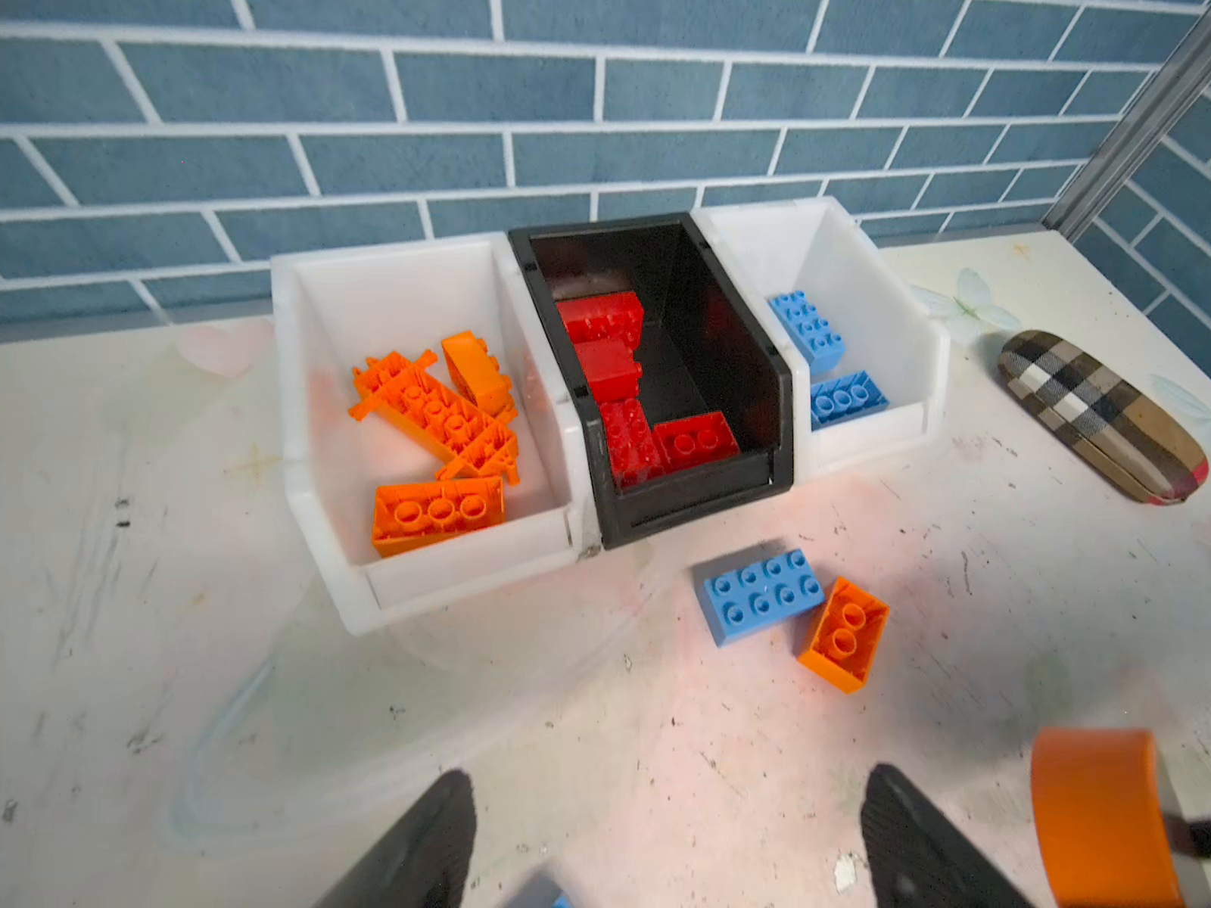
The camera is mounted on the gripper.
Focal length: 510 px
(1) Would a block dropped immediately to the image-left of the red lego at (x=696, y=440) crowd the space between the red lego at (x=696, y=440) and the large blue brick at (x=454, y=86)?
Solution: yes
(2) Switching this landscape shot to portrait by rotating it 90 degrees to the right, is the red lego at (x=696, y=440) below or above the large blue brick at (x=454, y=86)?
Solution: below
